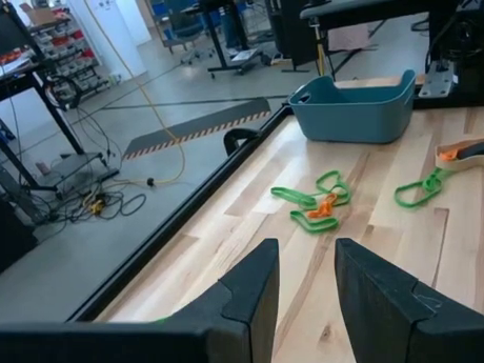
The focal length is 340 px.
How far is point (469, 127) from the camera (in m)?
0.54
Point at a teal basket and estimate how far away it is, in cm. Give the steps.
Location: (344, 115)
Opposite edges: (294, 113), (412, 105)
Apparent size = √((412 − 294)² + (113 − 105)²) = 118 px
Real size ≈ 19.5 cm
Distance = focal length × real size / apparent size = 340 × 19.5 / 118 = 56.2 cm
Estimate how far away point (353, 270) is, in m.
0.09
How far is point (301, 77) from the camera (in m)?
3.82
